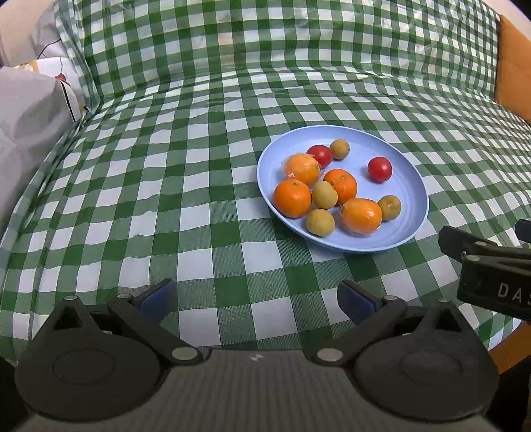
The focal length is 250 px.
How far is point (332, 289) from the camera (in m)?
0.204
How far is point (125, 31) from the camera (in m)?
0.388
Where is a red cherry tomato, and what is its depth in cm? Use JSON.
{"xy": [380, 170], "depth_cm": 26.9}
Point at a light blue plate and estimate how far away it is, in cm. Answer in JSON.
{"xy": [406, 183], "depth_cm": 27.2}
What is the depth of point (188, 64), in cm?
48.9
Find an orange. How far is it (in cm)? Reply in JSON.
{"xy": [292, 195], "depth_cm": 23.5}
